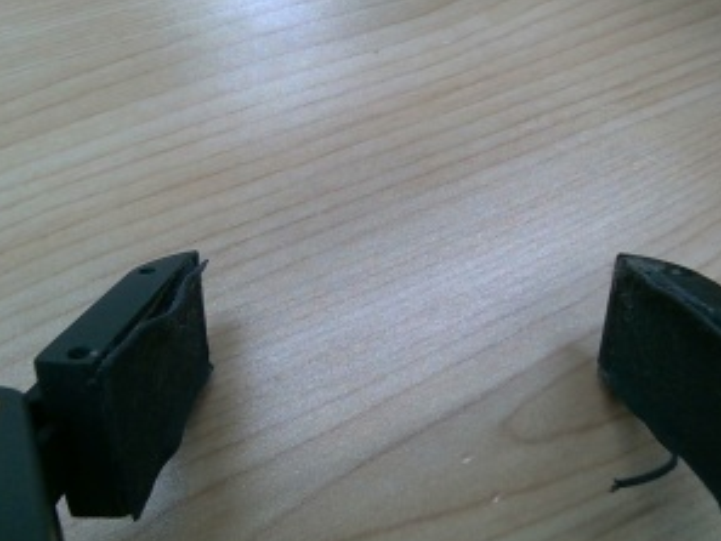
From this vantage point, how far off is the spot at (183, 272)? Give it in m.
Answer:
About 0.08 meters.
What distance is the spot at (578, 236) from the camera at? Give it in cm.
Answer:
About 12 centimeters.
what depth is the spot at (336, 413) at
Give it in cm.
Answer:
About 10 centimeters.
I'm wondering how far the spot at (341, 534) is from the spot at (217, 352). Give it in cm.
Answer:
About 4 centimeters.
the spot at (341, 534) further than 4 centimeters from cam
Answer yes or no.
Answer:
Yes.
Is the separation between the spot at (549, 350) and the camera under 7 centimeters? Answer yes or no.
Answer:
No.
